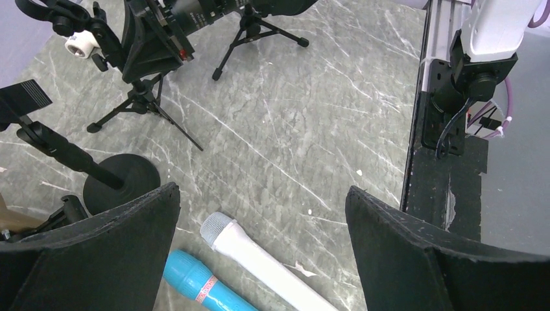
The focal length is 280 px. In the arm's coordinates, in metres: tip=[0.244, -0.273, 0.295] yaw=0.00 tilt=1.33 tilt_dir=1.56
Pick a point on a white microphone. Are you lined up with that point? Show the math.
White microphone: at (259, 259)
Where the gripper would land if lowered vertically: (265, 251)
Offset right in the image ≈ -0.007 m
Offset up in the image ≈ -0.011 m
Image right, in the arm's axes = (cos(yaw), sin(yaw)) = (cos(0.00), sin(0.00)) = (1.000, 0.000)
Image up, in the arm's axes = (-sin(yaw), cos(yaw)) = (0.000, 1.000)
Move = offset right × image right + offset up × image up = -0.007 × (1.000, 0.000) + (-0.011) × (0.000, 1.000) = (-0.007, -0.011) m
Goal = tip + move = (0.244, -0.273) + (-0.007, -0.011) = (0.237, -0.284) m
Distance to move = √((-0.007)² + (-0.011)²) = 0.013 m
Lined up (within 0.02 m)? 0.013 < 0.02, so yes
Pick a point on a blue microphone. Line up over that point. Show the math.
Blue microphone: at (201, 285)
Where the gripper would land if lowered vertically: (265, 251)
Offset right in the image ≈ -0.079 m
Offset up in the image ≈ -0.044 m
Image right, in the arm's axes = (cos(yaw), sin(yaw)) = (cos(0.00), sin(0.00)) = (1.000, 0.000)
Image up, in the arm's axes = (-sin(yaw), cos(yaw)) = (0.000, 1.000)
Move = offset right × image right + offset up × image up = -0.079 × (1.000, 0.000) + (-0.044) × (0.000, 1.000) = (-0.079, -0.044) m
Goal = tip + move = (0.244, -0.273) + (-0.079, -0.044) = (0.165, -0.317) m
Distance to move = √((-0.079)² + (-0.044)²) = 0.090 m
Lined up already (within 0.02 m)? 0.090 ≥ 0.02, so no
